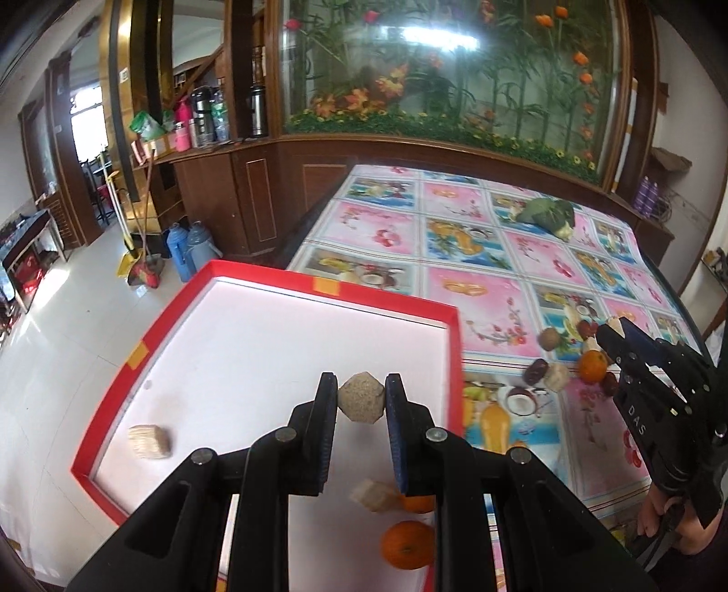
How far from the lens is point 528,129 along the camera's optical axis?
989mm

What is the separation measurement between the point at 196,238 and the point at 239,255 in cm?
29.1

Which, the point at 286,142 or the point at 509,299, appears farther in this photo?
the point at 286,142

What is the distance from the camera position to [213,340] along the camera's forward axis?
0.744 feet

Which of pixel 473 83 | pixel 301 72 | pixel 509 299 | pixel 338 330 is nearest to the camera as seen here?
pixel 338 330

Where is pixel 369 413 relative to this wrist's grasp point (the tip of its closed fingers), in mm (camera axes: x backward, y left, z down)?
(14, -4, 11)

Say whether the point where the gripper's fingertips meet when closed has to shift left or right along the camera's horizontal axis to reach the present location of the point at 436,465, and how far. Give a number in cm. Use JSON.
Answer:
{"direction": "right", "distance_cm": 2.2}

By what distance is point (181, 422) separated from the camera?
167mm

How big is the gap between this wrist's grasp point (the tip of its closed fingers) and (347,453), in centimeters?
7.5

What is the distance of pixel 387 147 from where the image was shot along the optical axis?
1.126 meters

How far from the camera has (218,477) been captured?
6.0 centimetres

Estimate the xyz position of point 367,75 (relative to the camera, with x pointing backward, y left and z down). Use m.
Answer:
(-0.952, -0.031, -1.059)

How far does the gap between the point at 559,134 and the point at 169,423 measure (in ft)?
5.596

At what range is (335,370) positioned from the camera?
219 mm

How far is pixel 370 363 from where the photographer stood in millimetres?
227

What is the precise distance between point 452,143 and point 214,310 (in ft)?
4.218

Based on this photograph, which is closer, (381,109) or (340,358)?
(340,358)

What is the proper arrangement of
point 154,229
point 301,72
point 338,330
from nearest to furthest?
point 338,330 < point 301,72 < point 154,229

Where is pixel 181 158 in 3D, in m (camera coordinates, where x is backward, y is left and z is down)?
(-1.113, 0.956, -0.797)

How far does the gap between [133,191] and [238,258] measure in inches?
39.77

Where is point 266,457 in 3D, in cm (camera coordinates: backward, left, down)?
(-6.5, 2.5, 4.0)

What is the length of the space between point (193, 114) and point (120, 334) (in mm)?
1354

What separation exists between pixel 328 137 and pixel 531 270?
1152 mm

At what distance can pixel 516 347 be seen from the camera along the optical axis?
25.0cm

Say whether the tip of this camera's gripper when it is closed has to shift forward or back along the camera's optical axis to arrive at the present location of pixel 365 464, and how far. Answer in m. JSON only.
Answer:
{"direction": "forward", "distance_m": 0.035}

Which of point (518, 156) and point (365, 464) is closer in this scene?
point (365, 464)

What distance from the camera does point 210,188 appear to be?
1.236m
